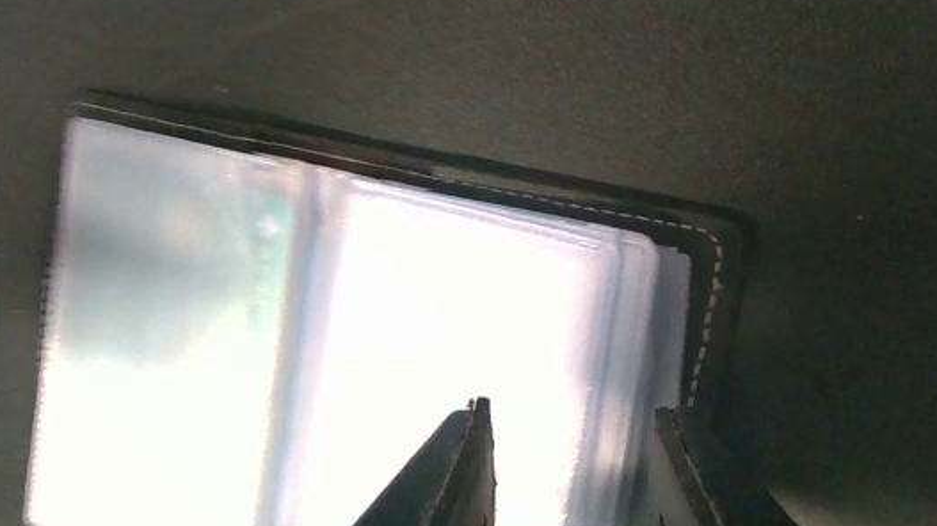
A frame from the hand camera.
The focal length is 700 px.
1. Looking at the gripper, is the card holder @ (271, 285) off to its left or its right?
left
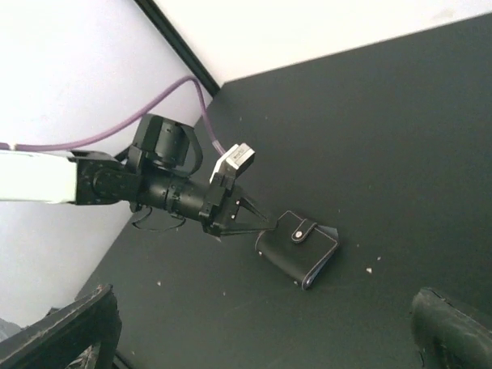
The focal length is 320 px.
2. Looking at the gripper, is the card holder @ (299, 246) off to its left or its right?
right
